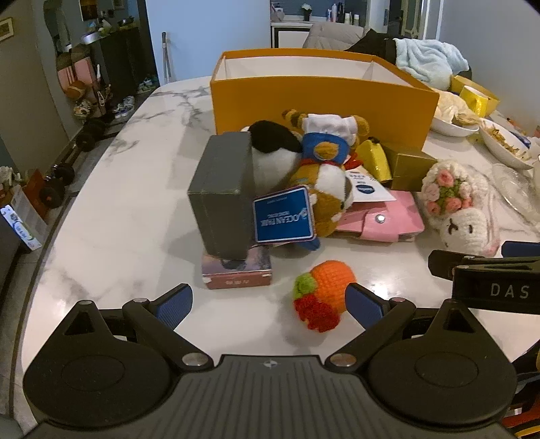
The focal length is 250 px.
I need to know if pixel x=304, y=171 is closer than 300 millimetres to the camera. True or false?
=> true
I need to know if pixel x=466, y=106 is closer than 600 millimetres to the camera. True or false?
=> true
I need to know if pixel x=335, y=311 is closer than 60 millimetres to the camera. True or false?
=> false
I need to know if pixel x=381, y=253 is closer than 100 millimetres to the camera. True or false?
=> false
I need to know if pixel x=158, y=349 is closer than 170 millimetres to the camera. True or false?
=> true
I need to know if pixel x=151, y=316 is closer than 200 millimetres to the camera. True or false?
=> true
